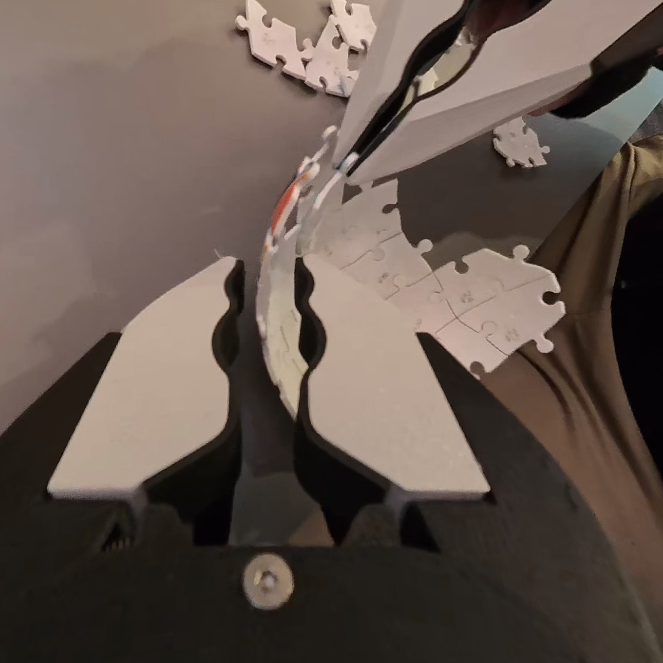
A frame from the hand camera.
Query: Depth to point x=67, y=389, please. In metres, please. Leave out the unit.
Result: 0.073
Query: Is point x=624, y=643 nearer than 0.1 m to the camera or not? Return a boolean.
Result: True
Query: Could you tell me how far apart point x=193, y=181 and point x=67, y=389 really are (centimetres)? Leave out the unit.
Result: 10.7
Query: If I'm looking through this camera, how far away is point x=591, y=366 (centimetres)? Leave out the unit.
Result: 36.6
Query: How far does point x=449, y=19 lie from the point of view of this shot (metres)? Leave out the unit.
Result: 0.109
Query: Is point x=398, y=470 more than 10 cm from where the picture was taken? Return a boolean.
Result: False
